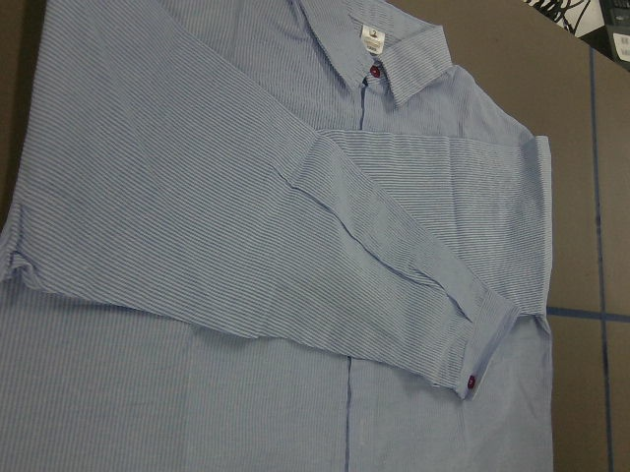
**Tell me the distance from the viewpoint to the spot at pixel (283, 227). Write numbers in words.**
Thirty-six centimetres.

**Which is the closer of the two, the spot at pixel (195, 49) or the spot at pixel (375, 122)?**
The spot at pixel (195, 49).

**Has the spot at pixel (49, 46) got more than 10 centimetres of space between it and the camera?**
Yes.

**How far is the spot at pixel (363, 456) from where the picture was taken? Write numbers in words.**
Thirty-eight centimetres.

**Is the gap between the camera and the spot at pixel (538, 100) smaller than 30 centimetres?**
No.

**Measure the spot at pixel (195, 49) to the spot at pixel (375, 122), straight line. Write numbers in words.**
Seventeen centimetres.

